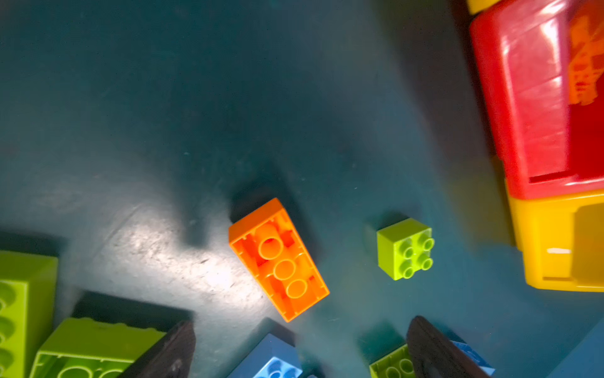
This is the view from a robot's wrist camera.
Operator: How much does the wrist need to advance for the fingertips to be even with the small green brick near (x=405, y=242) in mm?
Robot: 56mm
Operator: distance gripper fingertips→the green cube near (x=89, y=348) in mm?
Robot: 102mm
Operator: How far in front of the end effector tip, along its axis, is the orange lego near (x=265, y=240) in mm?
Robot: 32mm
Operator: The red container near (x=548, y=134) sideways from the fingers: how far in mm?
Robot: right 147mm
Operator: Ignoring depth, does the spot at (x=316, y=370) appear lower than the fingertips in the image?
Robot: yes
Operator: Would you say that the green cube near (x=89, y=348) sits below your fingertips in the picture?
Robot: yes
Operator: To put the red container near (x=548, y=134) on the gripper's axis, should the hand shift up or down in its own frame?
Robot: up
